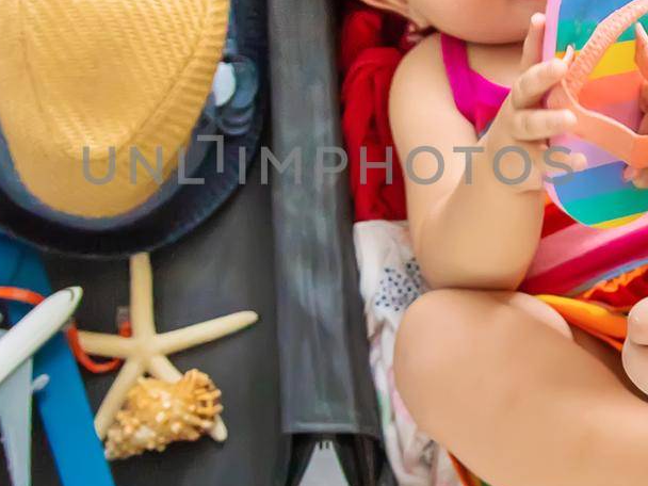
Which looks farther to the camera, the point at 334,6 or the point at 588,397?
the point at 334,6

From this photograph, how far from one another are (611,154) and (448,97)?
159mm

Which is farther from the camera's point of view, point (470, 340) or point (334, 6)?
point (334, 6)

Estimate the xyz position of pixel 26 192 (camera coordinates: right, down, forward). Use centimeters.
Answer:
(-23, -4, 101)

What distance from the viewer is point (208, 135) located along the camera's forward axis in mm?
1061

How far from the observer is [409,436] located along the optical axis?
1.02 m

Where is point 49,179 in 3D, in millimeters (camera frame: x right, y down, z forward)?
(-203, -47, 973)

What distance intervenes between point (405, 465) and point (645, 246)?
25 centimetres

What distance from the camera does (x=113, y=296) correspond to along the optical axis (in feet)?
3.60

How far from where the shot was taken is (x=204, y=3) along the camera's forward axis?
3.17 ft

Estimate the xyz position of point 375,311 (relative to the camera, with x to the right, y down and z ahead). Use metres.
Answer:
(0.04, 0.05, 1.03)

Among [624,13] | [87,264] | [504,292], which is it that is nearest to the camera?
[624,13]

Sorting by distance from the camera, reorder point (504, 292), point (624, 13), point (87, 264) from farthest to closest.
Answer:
point (87, 264), point (504, 292), point (624, 13)

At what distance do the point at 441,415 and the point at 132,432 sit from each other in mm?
265

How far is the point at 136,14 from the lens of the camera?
36.3 inches

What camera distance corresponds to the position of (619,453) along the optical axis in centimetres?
88

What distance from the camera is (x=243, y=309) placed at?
1.09 metres

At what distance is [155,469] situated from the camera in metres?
1.06

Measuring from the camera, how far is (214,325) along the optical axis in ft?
3.51

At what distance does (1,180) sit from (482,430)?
41cm

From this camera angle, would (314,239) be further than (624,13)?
Yes

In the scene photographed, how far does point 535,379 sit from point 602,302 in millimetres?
112

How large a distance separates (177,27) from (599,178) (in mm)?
319
